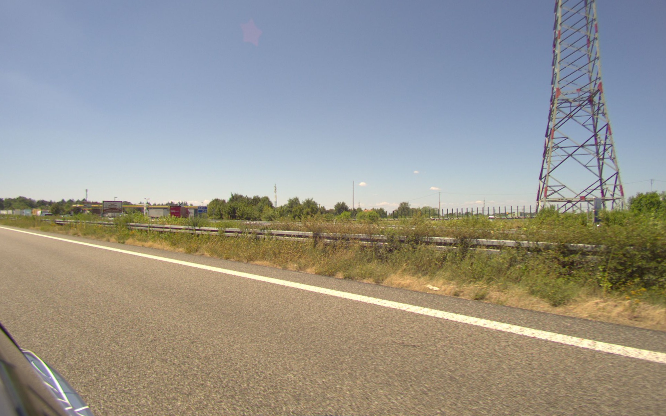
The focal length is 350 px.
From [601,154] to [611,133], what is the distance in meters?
2.93

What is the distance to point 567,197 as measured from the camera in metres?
46.9

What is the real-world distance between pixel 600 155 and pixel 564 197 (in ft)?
22.4

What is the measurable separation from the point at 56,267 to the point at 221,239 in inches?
203

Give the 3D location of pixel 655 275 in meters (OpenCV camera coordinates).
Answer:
(5.05, 1.03, 5.33)

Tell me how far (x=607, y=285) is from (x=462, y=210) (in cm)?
4109

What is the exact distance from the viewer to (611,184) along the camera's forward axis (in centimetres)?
4499

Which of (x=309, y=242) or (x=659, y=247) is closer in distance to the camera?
(x=659, y=247)

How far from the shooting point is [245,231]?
1205 centimetres

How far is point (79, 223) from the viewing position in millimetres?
25123

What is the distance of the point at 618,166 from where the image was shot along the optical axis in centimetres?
4497

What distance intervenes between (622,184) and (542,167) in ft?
35.6

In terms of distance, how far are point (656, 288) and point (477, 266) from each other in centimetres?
244

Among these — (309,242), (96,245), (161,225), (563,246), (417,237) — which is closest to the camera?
(563,246)

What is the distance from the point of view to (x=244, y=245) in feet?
36.9

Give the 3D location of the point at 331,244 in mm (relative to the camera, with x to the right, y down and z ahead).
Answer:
(110, 1010, 9656)

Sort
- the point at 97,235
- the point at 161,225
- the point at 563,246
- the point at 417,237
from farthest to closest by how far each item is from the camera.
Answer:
the point at 97,235, the point at 161,225, the point at 417,237, the point at 563,246

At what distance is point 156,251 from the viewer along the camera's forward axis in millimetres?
12762

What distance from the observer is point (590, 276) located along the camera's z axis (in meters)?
5.76

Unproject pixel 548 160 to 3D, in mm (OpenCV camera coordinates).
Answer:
(30891, -6296, 48448)

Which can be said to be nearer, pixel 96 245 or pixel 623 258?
pixel 623 258

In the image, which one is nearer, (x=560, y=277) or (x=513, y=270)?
(x=560, y=277)

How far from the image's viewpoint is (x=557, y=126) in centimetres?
5378
